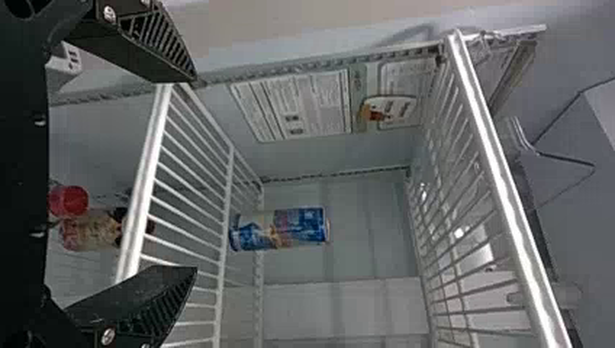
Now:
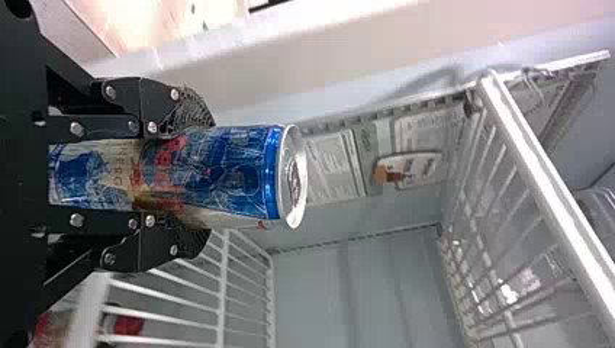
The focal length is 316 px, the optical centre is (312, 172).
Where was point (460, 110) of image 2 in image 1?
[433, 61]
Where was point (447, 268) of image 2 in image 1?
[411, 207]
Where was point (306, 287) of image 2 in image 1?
hidden
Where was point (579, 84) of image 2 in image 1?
[524, 50]
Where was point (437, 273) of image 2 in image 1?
[402, 207]
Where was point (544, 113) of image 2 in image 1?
[499, 72]
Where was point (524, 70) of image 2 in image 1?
[481, 32]
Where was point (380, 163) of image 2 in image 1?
[367, 102]
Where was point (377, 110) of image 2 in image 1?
[370, 54]
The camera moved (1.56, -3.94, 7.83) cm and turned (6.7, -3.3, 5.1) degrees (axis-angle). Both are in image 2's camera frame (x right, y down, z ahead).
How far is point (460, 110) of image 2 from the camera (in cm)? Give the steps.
In image 1: (433, 61)
Lens distortion: small
With the camera's turn undone = (433, 61) rotated by (-6.7, 3.3, -5.1) degrees = (441, 88)
Parallax in y = 88 - 110 = -22 px
Pixels from centre = 88 - 172 = -84 px
Depth = (focal length · move down - pixels from centre · move ahead) / parallax = (316 · (-3.94) - (-84) · 7.83) / (-22) = (-1245.04 - (-657.72)) / (-22) = -587.32 / (-22) = 26.7 cm
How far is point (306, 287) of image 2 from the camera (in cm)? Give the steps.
In image 1: hidden, so can't triangulate
Depth by eye ≈ 51.2 cm
